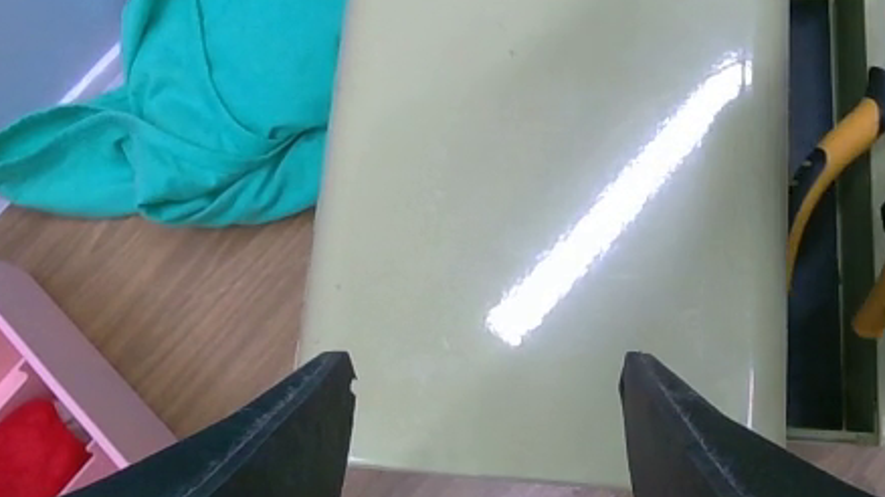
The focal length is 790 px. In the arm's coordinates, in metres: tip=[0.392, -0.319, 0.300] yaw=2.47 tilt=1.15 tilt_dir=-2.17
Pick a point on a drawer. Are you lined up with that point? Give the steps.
Drawer: pixel (849, 386)
Going straight down, the gripper lands at: (543, 411)
Gap right in the image ≈ 0.122 m
Gap up in the image ≈ 0.023 m
Image right, in the arm's axes = (cos(yaw), sin(yaw)) = (cos(2.47), sin(2.47)) = (-0.783, 0.622)
Image up, in the arm's axes = (-sin(yaw), cos(yaw)) = (-0.622, -0.783)
Move = gap right × image right + gap up × image up = 0.122 × (-0.783, 0.622) + 0.023 × (-0.622, -0.783) = (-0.110, 0.058) m
New position = tip + move = (0.392, -0.319) + (-0.110, 0.058) = (0.282, -0.261) m
Length of the move = √((-0.110)² + 0.058²) = 0.124 m
Lined up (within 0.02 m)? 0.124 ≥ 0.02, so no
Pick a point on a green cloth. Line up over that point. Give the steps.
Green cloth: pixel (213, 130)
Going straight down, the gripper lands at: (543, 411)
Gap right in the image ≈ -0.200 m
Gap up in the image ≈ 0.169 m
Image right, in the arm's axes = (cos(yaw), sin(yaw)) = (cos(2.47), sin(2.47)) = (-0.783, 0.622)
Image up, in the arm's axes = (-sin(yaw), cos(yaw)) = (-0.622, -0.783)
Move = gap right × image right + gap up × image up = -0.200 × (-0.783, 0.622) + 0.169 × (-0.622, -0.783) = (0.051, -0.257) m
New position = tip + move = (0.392, -0.319) + (0.051, -0.257) = (0.443, -0.576) m
Length of the move = √(0.051² + (-0.257)²) = 0.262 m
Lined up already (within 0.02 m)? 0.262 ≥ 0.02, so no
